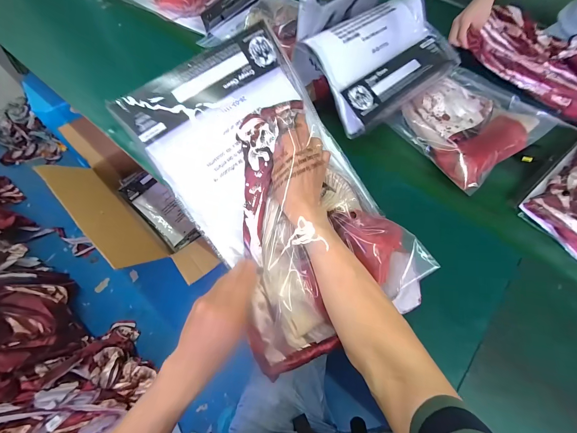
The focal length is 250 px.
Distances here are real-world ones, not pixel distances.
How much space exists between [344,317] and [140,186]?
3.758ft

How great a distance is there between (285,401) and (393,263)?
34.1 cm

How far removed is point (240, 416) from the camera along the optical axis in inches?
20.03

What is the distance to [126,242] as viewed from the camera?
909 mm

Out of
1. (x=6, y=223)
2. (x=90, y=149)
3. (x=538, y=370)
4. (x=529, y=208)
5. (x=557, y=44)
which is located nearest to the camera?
(x=538, y=370)

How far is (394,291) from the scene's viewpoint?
1.306ft

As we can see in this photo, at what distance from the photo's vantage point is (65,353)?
0.888 meters

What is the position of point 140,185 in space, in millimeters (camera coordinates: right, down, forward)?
(-676, -142, 1150)

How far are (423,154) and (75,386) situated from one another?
1200mm

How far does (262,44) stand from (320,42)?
0.407 ft

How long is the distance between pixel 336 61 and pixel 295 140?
23.7cm

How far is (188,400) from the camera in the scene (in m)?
0.292

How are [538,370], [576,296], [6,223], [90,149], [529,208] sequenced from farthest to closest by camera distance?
[6,223]
[90,149]
[529,208]
[576,296]
[538,370]

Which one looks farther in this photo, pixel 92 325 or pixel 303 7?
pixel 92 325

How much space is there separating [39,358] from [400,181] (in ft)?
3.986

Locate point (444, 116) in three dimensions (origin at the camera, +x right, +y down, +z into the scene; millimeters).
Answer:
(341, -220, 553)

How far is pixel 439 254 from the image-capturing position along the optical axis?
0.476 metres

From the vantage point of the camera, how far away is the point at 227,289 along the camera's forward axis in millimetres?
318

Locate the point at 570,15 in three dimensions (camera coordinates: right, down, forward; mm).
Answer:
(896, -640, 802)

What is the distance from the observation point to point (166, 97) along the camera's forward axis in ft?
1.311

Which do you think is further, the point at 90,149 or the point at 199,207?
the point at 90,149

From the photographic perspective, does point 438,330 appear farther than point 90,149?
No

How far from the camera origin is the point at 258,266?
35.4 centimetres
